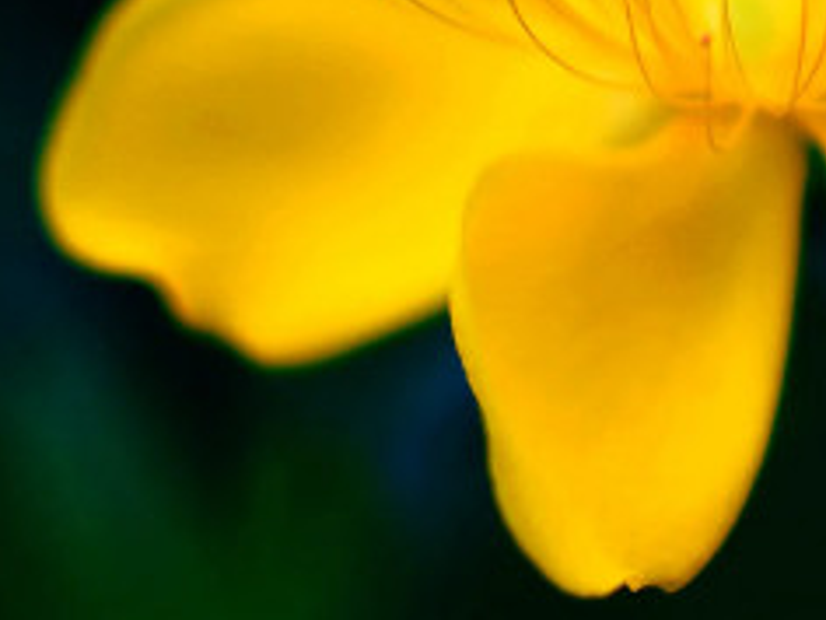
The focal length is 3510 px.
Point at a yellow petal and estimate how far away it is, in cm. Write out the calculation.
Pixel: (288, 148)
Edges: (43, 162), (603, 127)
Apparent size = √((603 - 43)² + (162 - 127)²) = 561 px
Real size ≈ 2.2 cm
Distance from the camera = focal length · real size / apparent size = 3510 · 2.2 / 561 = 13.8 cm
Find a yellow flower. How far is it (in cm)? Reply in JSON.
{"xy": [673, 54], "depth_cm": 13.6}
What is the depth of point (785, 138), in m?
0.137
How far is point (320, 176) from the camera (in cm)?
13.9
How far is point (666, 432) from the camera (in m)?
0.125
